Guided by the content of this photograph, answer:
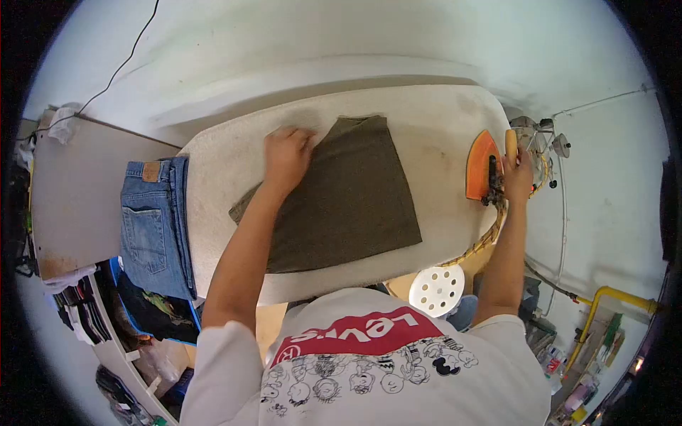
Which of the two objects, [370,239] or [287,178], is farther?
[370,239]

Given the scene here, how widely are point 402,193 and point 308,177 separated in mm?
202

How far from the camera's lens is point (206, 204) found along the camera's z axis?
43.4 centimetres

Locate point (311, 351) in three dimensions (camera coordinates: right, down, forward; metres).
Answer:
(-0.034, 0.150, 0.196)

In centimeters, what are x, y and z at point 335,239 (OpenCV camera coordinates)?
(-1.6, 6.0, 45.4)

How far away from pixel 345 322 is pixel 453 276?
0.83 metres

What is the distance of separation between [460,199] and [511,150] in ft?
0.60

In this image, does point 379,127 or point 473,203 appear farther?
point 473,203

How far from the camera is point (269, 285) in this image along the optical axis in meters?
0.47

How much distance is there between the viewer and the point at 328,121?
17.85 inches

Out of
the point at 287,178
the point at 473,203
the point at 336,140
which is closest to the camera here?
the point at 287,178

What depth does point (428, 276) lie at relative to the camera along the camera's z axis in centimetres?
89.2

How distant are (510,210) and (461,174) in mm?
174

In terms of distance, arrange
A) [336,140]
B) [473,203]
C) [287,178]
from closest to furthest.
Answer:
1. [287,178]
2. [336,140]
3. [473,203]

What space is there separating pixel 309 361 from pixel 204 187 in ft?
1.44

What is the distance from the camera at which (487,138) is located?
0.47 meters

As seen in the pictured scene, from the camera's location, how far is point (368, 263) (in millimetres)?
475

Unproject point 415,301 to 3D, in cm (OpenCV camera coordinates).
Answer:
(33.4, 41.9, 90.7)

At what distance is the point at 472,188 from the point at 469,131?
6.06 inches

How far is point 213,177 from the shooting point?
43.2cm

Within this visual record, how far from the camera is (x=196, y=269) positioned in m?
0.44

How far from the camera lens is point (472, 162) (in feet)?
1.55
